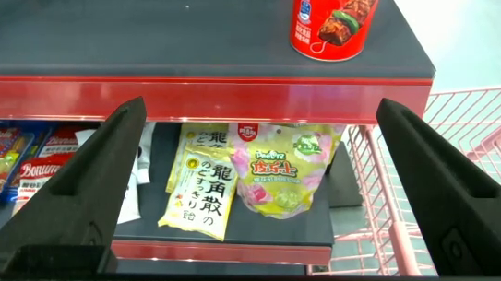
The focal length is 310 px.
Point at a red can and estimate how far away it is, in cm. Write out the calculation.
Position in the image: (339, 3)
Endpoints: (292, 5), (376, 7)
Apparent size = sqrt((376 - 292)^2 + (7 - 5)^2) = 84 px
Physical size: about 6.1 cm
Distance from the camera = focal length * physical size / apparent size = 310 * 6.1 / 84 = 22.5 cm
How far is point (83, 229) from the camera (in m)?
0.074
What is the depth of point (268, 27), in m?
0.291
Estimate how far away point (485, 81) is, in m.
1.770
